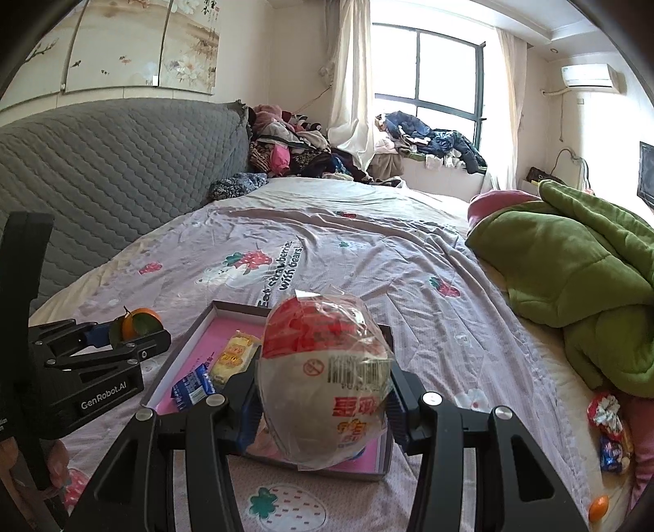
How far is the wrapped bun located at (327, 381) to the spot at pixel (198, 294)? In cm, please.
Looks like 45.8 cm.
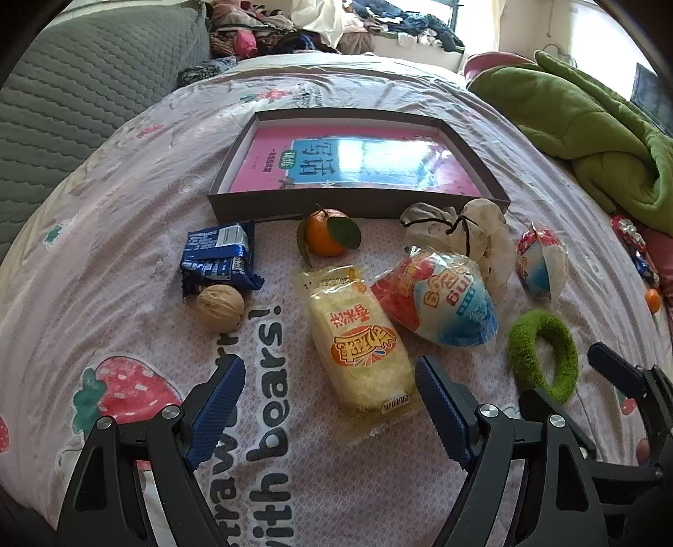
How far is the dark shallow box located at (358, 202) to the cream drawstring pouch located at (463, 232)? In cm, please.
Looks like 9.6 cm.
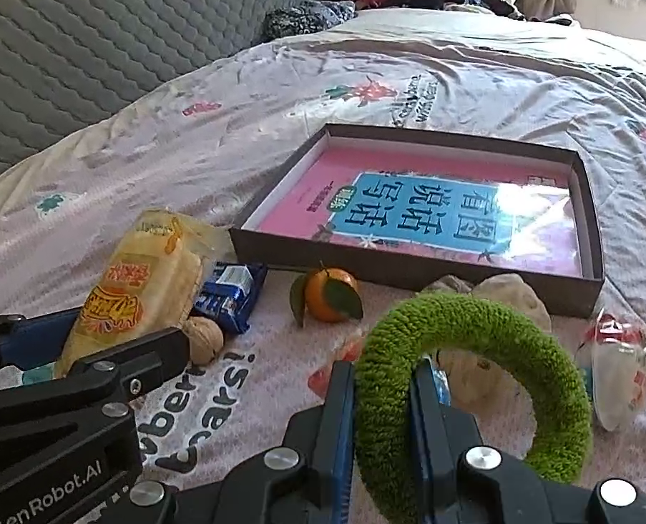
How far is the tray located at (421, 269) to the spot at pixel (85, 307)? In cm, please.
Looks like 22.3 cm.
